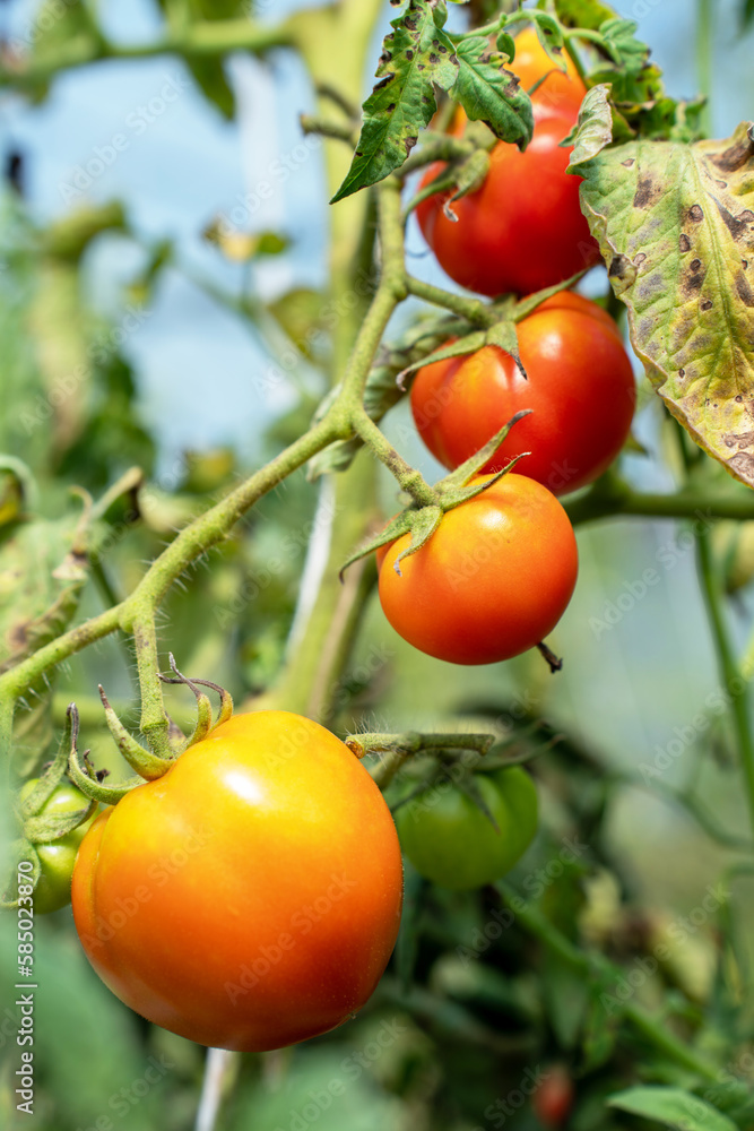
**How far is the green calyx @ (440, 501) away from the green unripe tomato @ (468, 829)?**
Best guess: 4.4 inches.

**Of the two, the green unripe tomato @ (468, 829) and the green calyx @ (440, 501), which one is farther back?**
I think the green unripe tomato.

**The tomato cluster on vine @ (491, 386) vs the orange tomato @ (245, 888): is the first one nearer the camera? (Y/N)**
N

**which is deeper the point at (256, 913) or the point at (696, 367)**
The point at (696, 367), it's more distant.

